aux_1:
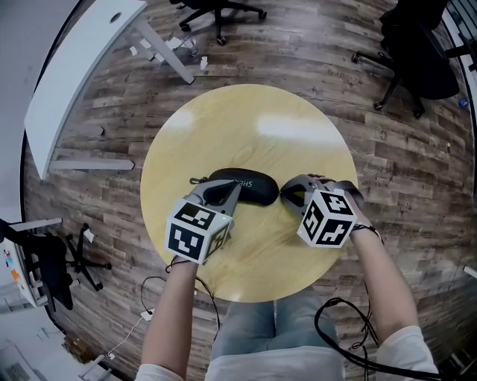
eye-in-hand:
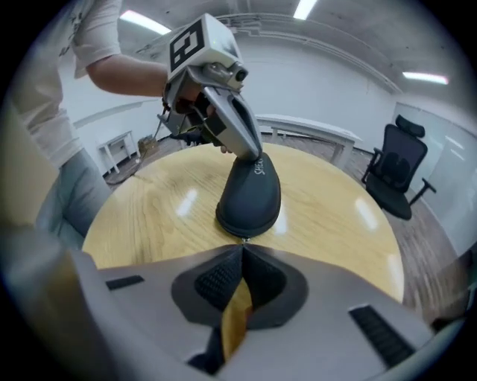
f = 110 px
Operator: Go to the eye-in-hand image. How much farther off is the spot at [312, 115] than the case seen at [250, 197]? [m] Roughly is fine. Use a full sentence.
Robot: The camera's distance to the spot at [312, 115] is greater than its distance to the case seen at [250, 197] by 2.5 m.
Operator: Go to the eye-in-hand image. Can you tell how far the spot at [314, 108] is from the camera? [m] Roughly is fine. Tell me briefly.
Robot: The spot at [314, 108] sits 2.5 m from the camera.
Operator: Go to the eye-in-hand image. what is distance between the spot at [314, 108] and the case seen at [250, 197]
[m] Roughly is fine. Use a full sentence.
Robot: From the spot at [314, 108] to the case seen at [250, 197] it is 4.0 m.
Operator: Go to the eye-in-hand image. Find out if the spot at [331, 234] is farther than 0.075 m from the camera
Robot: Yep
